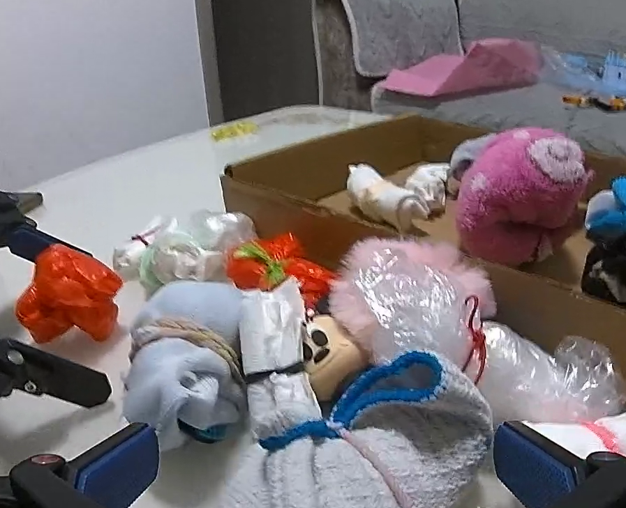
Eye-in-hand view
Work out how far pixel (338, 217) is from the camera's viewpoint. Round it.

26 cm.

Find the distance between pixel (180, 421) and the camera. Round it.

16 cm.

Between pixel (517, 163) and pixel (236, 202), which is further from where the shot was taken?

Pixel (236, 202).

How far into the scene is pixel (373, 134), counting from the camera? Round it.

43 cm.

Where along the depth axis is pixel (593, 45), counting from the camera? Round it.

137 cm.

